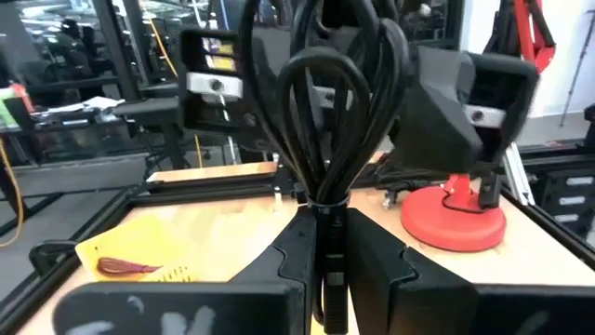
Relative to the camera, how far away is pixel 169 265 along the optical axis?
1.228ft

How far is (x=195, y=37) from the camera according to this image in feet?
0.500

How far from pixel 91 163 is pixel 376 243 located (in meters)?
3.946

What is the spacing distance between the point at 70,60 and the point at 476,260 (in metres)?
3.856

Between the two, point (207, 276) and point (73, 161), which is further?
point (73, 161)

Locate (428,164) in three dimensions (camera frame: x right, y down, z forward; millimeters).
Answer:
(57, -3, 134)

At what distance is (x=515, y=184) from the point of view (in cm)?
52.3

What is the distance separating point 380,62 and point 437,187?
501mm

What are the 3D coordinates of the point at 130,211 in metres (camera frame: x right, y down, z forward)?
(-0.346, 0.084, 0.610)

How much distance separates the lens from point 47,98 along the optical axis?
9.869 feet

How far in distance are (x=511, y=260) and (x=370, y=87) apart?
43.6cm

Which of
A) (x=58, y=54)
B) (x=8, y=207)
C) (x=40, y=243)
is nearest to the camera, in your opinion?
(x=40, y=243)

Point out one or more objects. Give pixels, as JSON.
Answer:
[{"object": "coiled black cord", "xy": [326, 103]}]

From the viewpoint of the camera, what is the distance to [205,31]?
6.00 inches

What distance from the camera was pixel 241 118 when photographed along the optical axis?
0.176 m

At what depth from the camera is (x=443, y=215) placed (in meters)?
0.454

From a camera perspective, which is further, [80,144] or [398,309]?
[80,144]

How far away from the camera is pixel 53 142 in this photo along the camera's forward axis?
319.9cm
